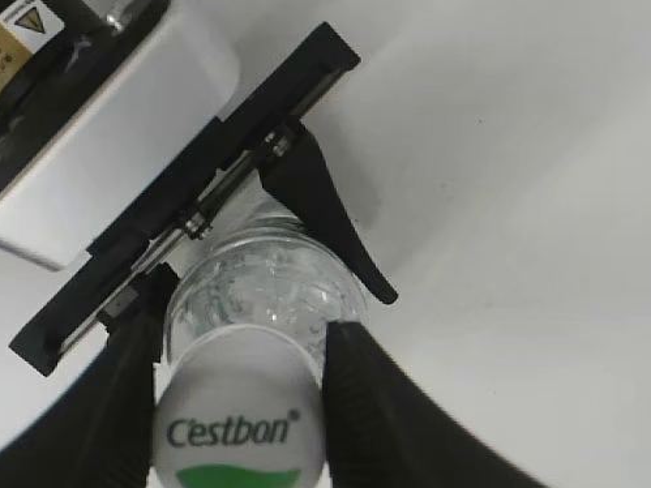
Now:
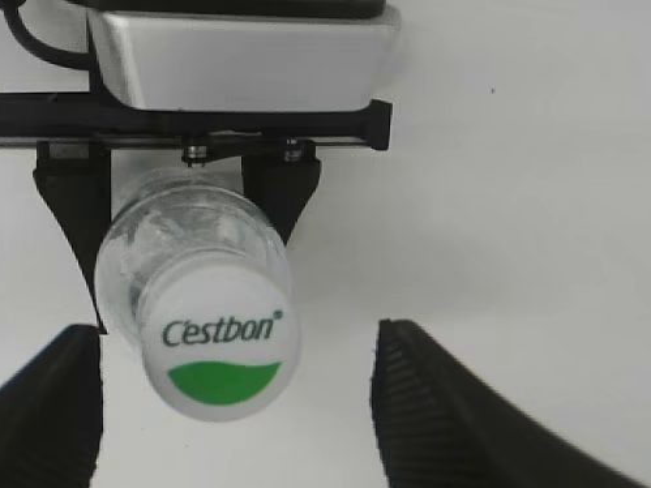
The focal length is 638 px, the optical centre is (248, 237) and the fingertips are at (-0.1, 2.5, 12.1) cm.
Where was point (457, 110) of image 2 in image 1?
out of view
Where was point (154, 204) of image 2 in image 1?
[178, 305]
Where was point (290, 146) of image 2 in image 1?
[271, 142]
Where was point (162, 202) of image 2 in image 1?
[182, 299]
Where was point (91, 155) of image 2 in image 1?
[140, 290]
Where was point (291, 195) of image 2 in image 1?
[311, 180]
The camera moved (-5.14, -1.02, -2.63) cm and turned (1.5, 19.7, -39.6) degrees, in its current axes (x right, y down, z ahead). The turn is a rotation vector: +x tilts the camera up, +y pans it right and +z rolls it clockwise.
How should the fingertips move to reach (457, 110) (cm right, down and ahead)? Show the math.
Match in image 1: out of view, so can't triangulate
Depth: about 33.8 cm
Right of the camera = (x - centre x) * depth / focal length = (457 - 248) * 33.8 / 638 = 11.1 cm
Down from the camera = (y - centre y) * depth / focal length = (110 - 237) * 33.8 / 638 = -6.7 cm
Offset = (right, down, depth) - fingertips = (11.1, -6.7, 33.8) - (-0.1, 2.5, 12.1) = (11.2, -9.2, 21.7) cm
Between the fingers? no
